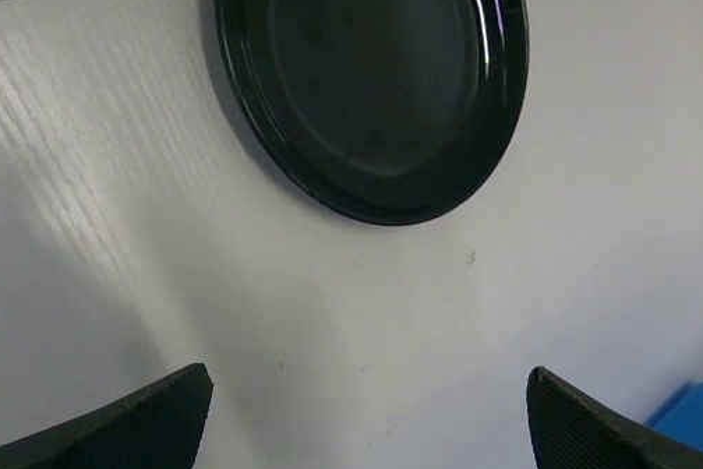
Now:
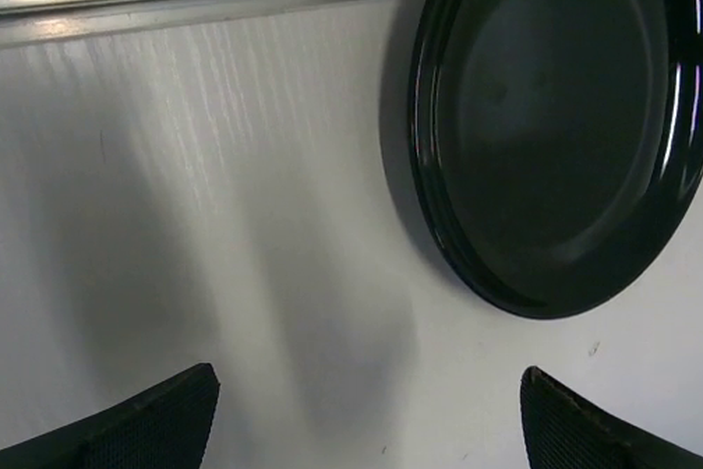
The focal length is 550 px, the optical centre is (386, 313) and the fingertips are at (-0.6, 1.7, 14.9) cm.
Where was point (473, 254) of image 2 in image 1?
[335, 188]
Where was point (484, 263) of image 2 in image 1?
[347, 191]
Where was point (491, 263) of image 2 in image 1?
[353, 187]
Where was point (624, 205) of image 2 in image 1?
[460, 111]
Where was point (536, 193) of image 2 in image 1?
[374, 115]
